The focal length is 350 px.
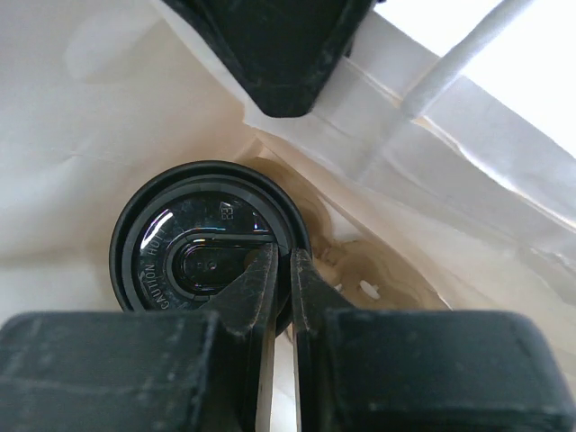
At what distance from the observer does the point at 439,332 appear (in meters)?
0.033

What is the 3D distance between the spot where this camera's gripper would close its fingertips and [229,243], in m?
0.023

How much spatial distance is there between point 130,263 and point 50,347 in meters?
0.123

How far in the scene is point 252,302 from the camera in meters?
0.087

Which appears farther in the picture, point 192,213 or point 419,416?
point 192,213

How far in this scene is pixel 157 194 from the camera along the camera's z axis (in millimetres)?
149

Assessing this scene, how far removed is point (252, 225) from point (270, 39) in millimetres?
90

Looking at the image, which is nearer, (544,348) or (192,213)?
(544,348)

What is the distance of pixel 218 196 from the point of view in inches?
5.78

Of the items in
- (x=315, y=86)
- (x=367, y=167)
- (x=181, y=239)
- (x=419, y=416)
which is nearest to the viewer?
(x=419, y=416)

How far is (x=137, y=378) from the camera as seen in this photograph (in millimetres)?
30

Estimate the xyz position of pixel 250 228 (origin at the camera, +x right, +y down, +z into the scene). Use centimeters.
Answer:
(-1.6, 0.5, 14.8)

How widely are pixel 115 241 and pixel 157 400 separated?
0.429 feet

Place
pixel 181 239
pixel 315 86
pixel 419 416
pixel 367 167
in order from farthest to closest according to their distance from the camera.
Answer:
pixel 181 239 → pixel 367 167 → pixel 315 86 → pixel 419 416

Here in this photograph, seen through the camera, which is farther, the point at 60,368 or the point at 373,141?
the point at 373,141

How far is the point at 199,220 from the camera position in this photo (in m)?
0.146

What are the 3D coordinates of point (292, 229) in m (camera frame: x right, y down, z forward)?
(0.001, 0.006, 0.151)

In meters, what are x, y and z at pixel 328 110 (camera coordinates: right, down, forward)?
(0.010, -0.026, 0.087)

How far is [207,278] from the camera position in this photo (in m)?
0.147

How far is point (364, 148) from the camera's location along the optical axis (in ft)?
0.296

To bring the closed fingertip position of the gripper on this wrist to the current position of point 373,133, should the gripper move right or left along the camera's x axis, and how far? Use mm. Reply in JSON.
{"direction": "right", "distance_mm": 23}

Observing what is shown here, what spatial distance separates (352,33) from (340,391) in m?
0.055

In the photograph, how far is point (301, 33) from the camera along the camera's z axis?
63 mm

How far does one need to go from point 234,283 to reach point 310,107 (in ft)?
0.175

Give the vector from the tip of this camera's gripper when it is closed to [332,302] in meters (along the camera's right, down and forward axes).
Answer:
(0.014, 0.004, -0.062)
